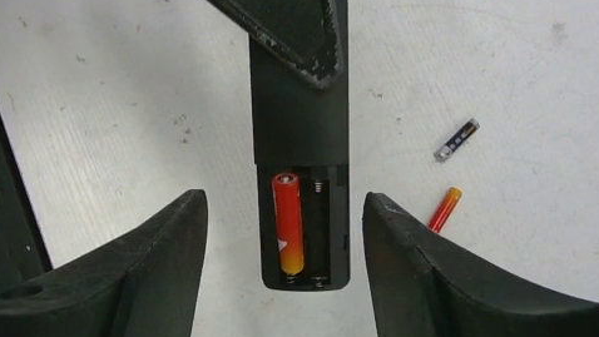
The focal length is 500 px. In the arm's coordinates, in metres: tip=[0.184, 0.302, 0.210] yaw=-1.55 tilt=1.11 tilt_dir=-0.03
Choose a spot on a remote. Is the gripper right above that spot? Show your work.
Remote: pixel (298, 112)
Spot straight below the gripper: (273, 216)
Offset right in the picture ≈ 0.008 m
Offset up in the picture ≈ 0.039 m
Picture right, in the arm's axes = (cos(yaw), sin(yaw)) = (cos(-1.55), sin(-1.55)) = (0.021, -1.000)
Picture up, in the arm's axes = (-sin(yaw), cos(yaw)) = (1.000, 0.021)
Move = offset right × picture right + offset up × picture up = 0.008 × (0.021, -1.000) + 0.039 × (1.000, 0.021) = (0.039, -0.007) m
New position = tip + move = (0.184, 0.302) + (0.039, -0.007) = (0.223, 0.295) m
Distance to move = √(0.039² + (-0.007)²) = 0.040 m
Lined up (within 0.02 m)? 0.040 ≥ 0.02, so no
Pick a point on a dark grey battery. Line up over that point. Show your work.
Dark grey battery: pixel (456, 139)
Spot straight below the gripper: (273, 216)
Offset right in the picture ≈ 0.150 m
Offset up in the picture ≈ 0.073 m
Picture right, in the arm's axes = (cos(yaw), sin(yaw)) = (cos(-1.55), sin(-1.55)) = (0.021, -1.000)
Picture up, in the arm's axes = (-sin(yaw), cos(yaw)) = (1.000, 0.021)
Move = offset right × picture right + offset up × picture up = 0.150 × (0.021, -1.000) + 0.073 × (1.000, 0.021) = (0.076, -0.148) m
New position = tip + move = (0.184, 0.302) + (0.076, -0.148) = (0.260, 0.154) m
Distance to move = √(0.076² + (-0.148)²) = 0.166 m
Lined up already (within 0.02 m)? 0.166 ≥ 0.02, so no
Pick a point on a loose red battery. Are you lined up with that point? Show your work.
Loose red battery: pixel (444, 209)
Spot straight below the gripper: (273, 216)
Offset right in the picture ≈ 0.136 m
Offset up in the picture ≈ 0.020 m
Picture right, in the arm's axes = (cos(yaw), sin(yaw)) = (cos(-1.55), sin(-1.55)) = (0.021, -1.000)
Picture up, in the arm's axes = (-sin(yaw), cos(yaw)) = (1.000, 0.021)
Move = offset right × picture right + offset up × picture up = 0.136 × (0.021, -1.000) + 0.020 × (1.000, 0.021) = (0.023, -0.136) m
New position = tip + move = (0.184, 0.302) + (0.023, -0.136) = (0.207, 0.166) m
Distance to move = √(0.023² + (-0.136)²) = 0.138 m
Lined up (within 0.02 m)? 0.138 ≥ 0.02, so no
